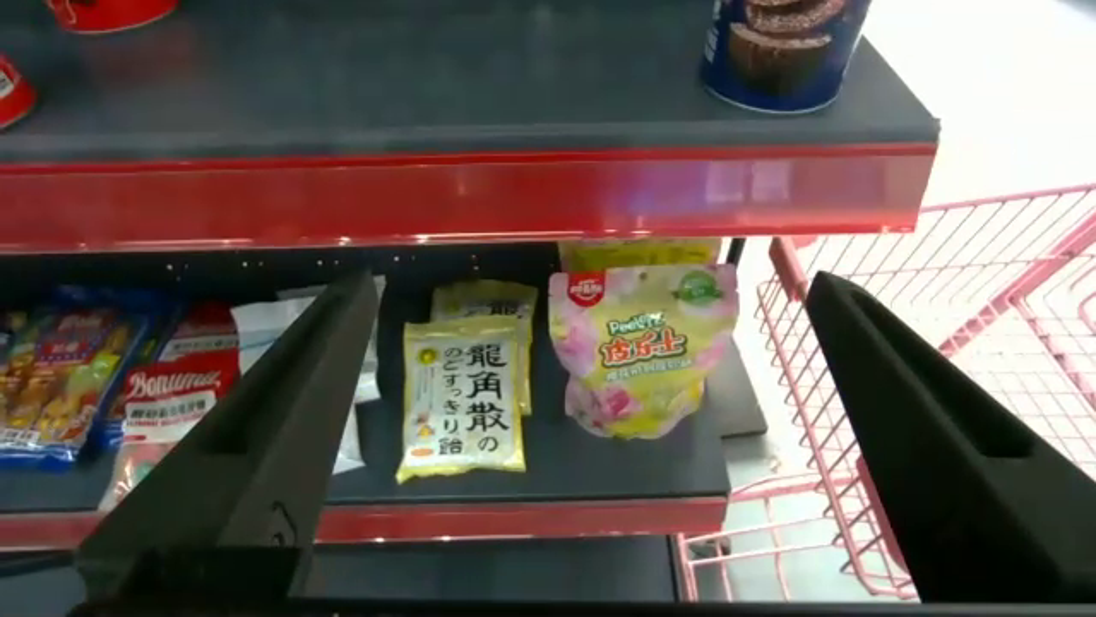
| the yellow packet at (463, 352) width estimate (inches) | 5 |
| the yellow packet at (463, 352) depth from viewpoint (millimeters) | 635 |
